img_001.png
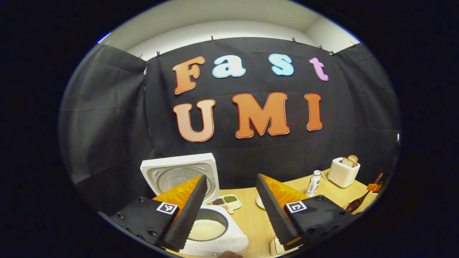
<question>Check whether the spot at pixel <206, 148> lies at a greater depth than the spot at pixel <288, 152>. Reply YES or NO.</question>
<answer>YES.</answer>
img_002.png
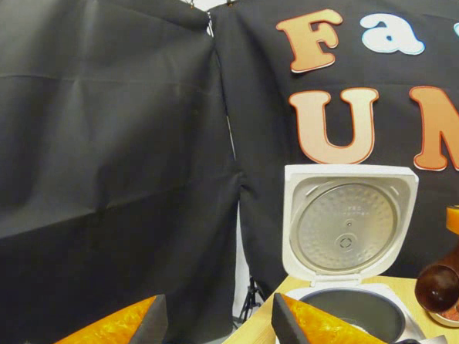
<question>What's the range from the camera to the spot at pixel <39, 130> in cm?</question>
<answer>43.4 cm.</answer>
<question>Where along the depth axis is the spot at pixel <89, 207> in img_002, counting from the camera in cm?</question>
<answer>52.1 cm.</answer>
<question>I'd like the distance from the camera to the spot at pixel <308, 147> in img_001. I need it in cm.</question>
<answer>63.3 cm.</answer>
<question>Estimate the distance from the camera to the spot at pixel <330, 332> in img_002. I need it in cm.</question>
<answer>8.4 cm.</answer>
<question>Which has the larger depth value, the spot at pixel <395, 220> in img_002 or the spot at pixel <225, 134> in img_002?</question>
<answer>The spot at pixel <225, 134> in img_002.</answer>
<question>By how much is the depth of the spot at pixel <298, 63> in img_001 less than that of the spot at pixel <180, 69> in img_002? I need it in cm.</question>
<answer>26.2 cm.</answer>
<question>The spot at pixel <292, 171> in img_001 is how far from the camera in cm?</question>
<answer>67.1 cm.</answer>
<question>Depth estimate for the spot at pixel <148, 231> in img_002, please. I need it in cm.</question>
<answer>68.0 cm.</answer>
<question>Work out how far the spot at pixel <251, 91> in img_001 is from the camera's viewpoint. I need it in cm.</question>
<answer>68.1 cm.</answer>
